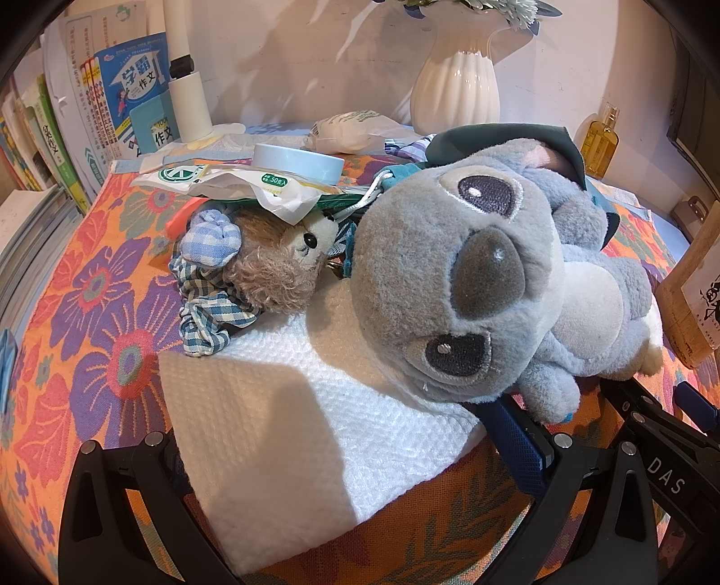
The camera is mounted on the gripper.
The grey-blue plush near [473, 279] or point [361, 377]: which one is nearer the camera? The grey-blue plush near [473, 279] is nearer the lens.
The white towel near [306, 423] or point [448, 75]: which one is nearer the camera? The white towel near [306, 423] is nearer the lens.
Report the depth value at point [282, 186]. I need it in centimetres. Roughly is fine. Maybe 9 centimetres.
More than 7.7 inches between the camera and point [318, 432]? no
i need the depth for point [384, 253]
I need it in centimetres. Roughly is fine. It's roughly 7 centimetres from the lens.
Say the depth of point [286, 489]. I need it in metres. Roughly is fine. About 0.07 metres from the camera.
